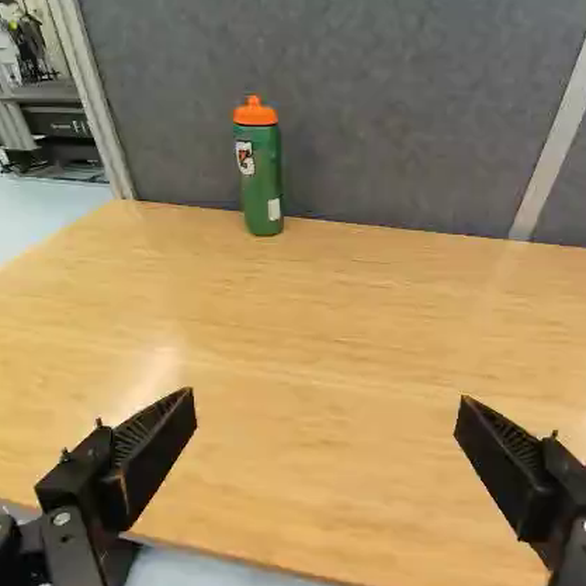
Please check if the green bottle's width goes beyond 120 mm. Return a boolean. false
Estimate the true distance between the green bottle and the grey partition. Use millimetres. Leave out the unit. 306
Let me know the depth of the green bottle. Use millimetres. Leave out the unit. 556
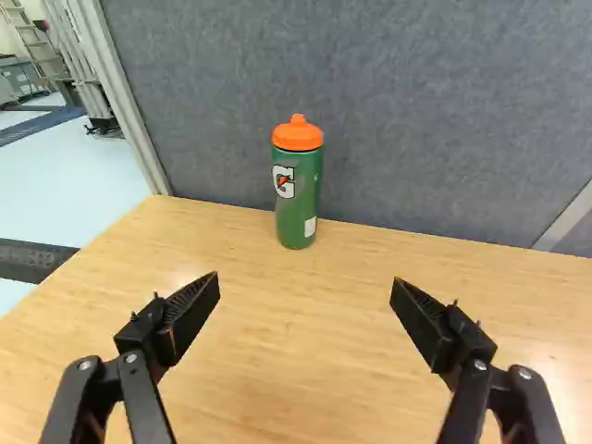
Estimate the true distance between the green bottle and the wooden table. Use millimetres. Leave out the unit. 202
Let me know the depth of the wooden table. Use millimetres. Leave out the unit. 284
